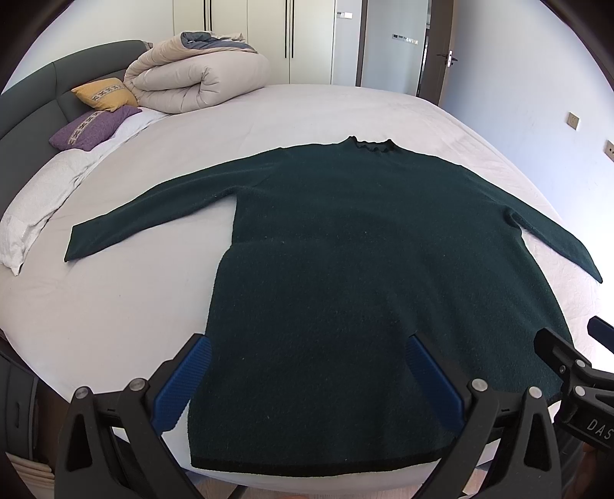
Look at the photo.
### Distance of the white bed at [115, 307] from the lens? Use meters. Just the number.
0.227

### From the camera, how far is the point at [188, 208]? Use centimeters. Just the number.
33.8

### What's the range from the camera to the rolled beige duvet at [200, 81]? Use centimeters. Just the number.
78.9

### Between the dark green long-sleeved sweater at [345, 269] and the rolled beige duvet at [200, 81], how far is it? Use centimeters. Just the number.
117.3

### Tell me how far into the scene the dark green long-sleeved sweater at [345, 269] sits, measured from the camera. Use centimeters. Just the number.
26.7

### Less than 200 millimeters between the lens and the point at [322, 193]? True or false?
False.

